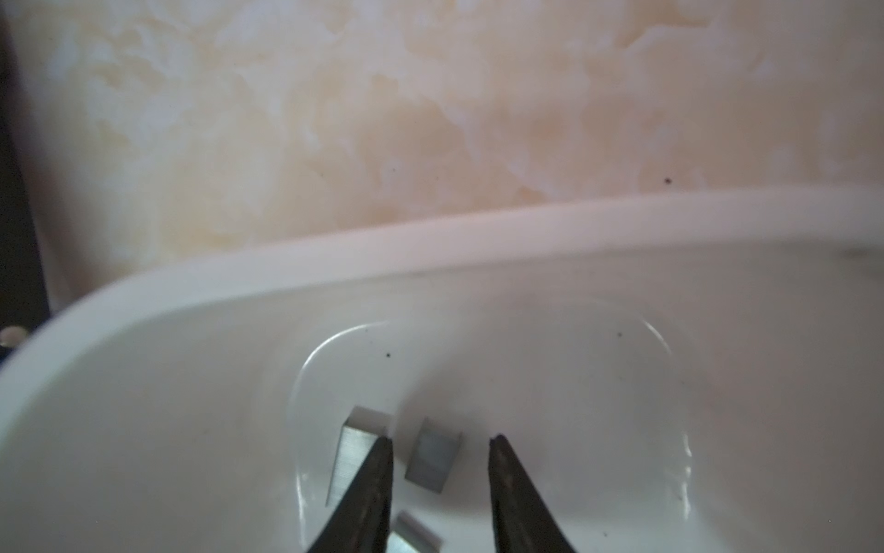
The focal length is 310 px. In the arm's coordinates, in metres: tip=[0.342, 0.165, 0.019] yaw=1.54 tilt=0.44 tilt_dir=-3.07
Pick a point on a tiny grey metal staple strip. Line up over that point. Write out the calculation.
Tiny grey metal staple strip: pixel (433, 460)
Spot straight below the gripper: (437, 439)
Error right in the picture ≈ -0.002 m
Error up in the picture ≈ -0.007 m
Picture right, in the arm's axes = (cos(yaw), sin(yaw)) = (cos(1.54), sin(1.54)) = (0.031, 1.000)
Picture up, in the arm's axes = (-sin(yaw), cos(yaw)) = (-1.000, 0.031)
Move = error right * picture right + error up * picture up = -0.002 * (0.031, 1.000) + (-0.007) * (-1.000, 0.031) = (0.007, -0.002) m
New position = tip + move = (0.342, 0.165) + (0.007, -0.002) = (0.349, 0.163) m
Distance to move = sqrt(0.007^2 + (-0.002)^2) = 0.007 m
Lined up to begin with (within 0.02 m)? 0.007 < 0.02, so yes
